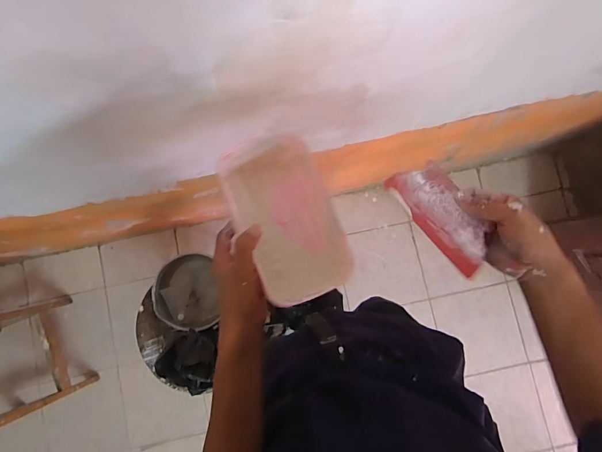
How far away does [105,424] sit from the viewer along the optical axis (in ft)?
4.817

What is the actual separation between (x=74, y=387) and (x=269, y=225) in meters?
1.224

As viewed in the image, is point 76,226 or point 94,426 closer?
point 76,226

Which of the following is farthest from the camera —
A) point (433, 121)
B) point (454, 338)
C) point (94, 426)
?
point (94, 426)

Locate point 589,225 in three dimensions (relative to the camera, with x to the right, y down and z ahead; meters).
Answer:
(0.911, -0.001, 1.136)

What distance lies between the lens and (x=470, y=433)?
1.315 ft

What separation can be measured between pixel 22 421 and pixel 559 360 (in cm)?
174.3

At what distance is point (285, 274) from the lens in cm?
46.1

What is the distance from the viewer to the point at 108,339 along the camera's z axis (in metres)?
1.398

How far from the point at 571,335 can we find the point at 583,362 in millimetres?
28

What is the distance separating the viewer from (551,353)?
37.7cm

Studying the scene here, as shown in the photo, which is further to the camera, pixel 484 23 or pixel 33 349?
pixel 33 349

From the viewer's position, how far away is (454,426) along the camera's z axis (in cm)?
40.6

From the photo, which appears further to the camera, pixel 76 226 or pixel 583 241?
pixel 583 241

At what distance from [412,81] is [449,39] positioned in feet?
0.355

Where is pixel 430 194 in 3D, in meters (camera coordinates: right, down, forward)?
(0.137, -0.034, 0.381)

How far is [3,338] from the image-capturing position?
1.333 metres

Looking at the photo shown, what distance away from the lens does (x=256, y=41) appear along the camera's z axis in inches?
14.67

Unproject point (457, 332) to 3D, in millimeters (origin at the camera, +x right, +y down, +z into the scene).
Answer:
(580, 394, 1334)

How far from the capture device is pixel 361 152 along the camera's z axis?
0.964 metres

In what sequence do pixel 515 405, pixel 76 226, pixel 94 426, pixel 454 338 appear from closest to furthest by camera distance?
pixel 454 338 < pixel 76 226 < pixel 515 405 < pixel 94 426

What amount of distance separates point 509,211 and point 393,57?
24.3cm

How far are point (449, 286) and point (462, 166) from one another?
44.2cm
